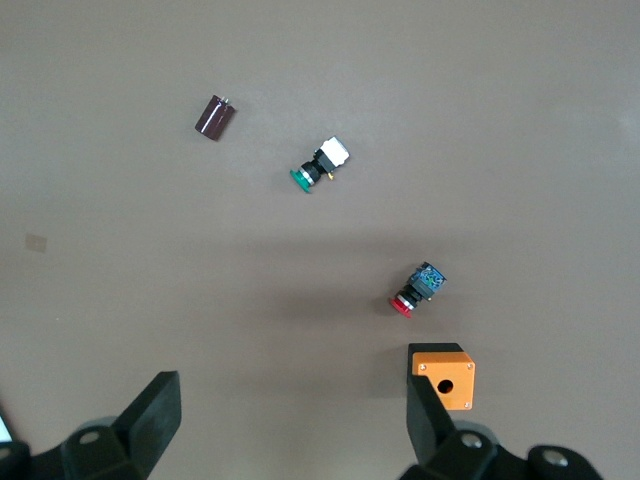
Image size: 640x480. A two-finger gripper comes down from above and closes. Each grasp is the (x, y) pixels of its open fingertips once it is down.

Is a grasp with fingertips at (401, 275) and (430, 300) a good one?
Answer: Yes

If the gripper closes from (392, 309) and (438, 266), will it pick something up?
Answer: Yes

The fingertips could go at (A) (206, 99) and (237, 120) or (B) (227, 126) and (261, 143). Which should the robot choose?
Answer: A

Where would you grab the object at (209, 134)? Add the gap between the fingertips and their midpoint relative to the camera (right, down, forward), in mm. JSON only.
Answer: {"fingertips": [[200, 108], [233, 129]], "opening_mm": 51, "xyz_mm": [-141, -164, 516]}

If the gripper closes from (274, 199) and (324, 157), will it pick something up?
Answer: No

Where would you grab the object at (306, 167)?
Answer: [[306, 149], [336, 184]]

